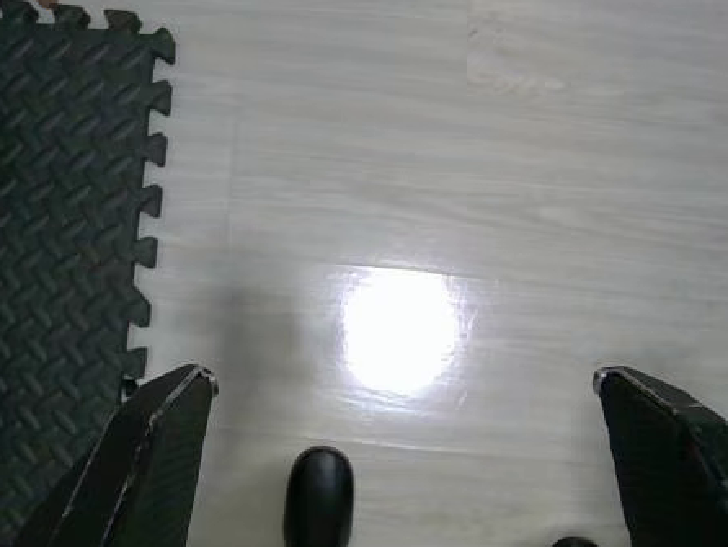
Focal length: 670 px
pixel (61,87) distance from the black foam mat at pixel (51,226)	13.8 cm
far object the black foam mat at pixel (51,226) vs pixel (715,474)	the black foam mat at pixel (51,226)
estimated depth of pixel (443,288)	69.3 cm
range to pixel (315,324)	68.5 cm
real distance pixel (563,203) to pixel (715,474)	65.8 cm
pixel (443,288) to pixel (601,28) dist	32.6 cm
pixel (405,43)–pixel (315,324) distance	30.8 cm
